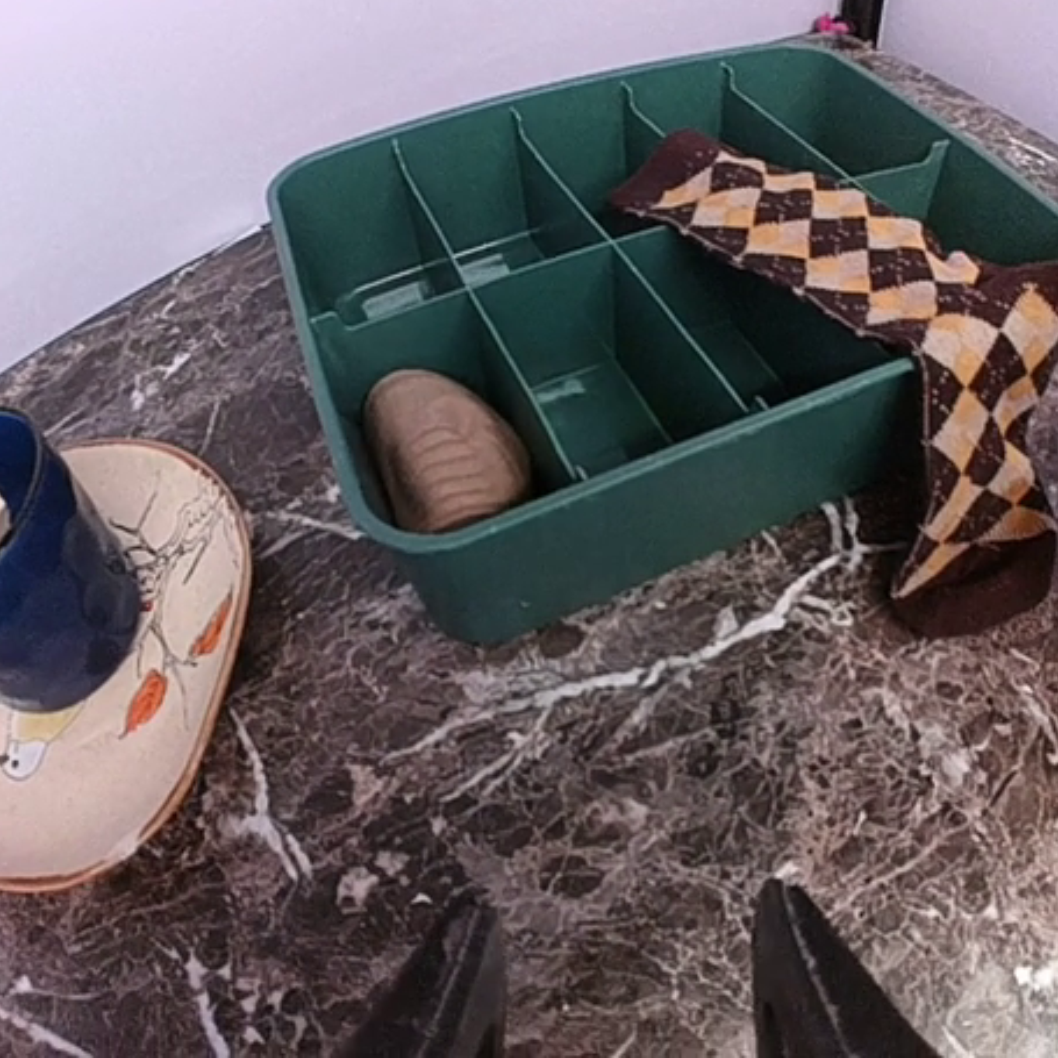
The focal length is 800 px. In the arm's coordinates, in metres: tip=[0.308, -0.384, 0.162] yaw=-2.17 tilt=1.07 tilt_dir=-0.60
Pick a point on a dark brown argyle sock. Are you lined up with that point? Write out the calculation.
Dark brown argyle sock: pixel (980, 324)
Going straight down, the gripper lands at: (629, 982)
Error right in the image: about 0.119 m
Error up in the image: about 0.181 m
Image right, in the arm's axes = (cos(yaw), sin(yaw)) = (cos(-2.17), sin(-2.17)) = (-0.564, -0.826)
Image up, in the arm's axes = (-sin(yaw), cos(yaw)) = (0.826, -0.564)
Move = error right * image right + error up * image up = 0.119 * (-0.564, -0.826) + 0.181 * (0.826, -0.564) = (0.082, -0.200) m
Goal = tip + move = (0.308, -0.384) + (0.082, -0.200) = (0.390, -0.584) m
Distance to move = sqrt(0.082^2 + (-0.200)^2) = 0.216 m
Lined up (within 0.02 m)? 0.216 >= 0.02, so no
